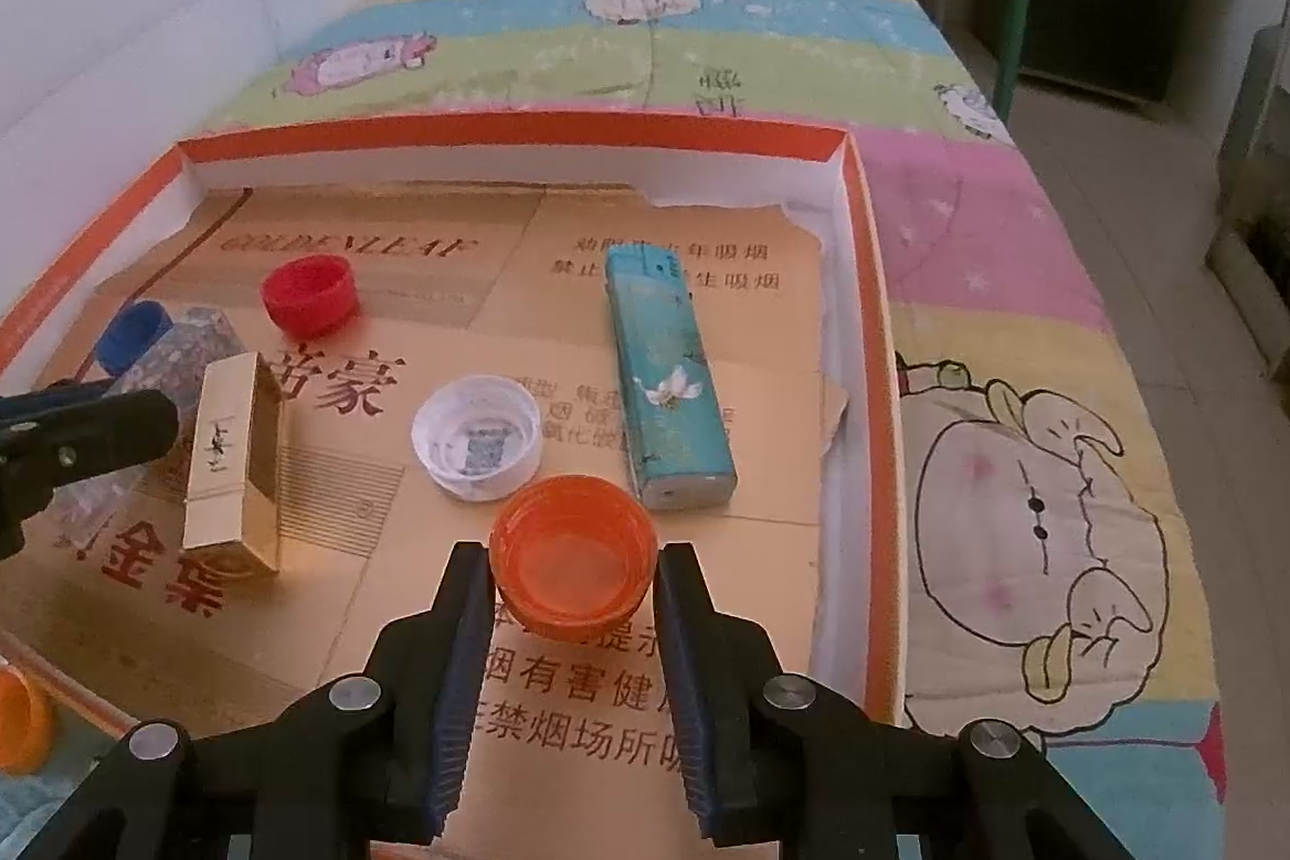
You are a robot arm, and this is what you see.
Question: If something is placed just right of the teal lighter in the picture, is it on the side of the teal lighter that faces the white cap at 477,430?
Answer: no

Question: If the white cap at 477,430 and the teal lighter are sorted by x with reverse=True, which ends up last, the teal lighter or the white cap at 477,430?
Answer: the white cap

